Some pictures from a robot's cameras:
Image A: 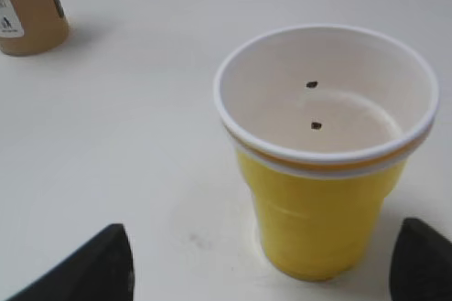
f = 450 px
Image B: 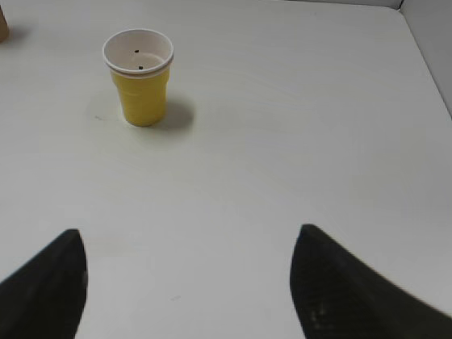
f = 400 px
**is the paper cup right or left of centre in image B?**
left

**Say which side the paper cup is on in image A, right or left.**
right

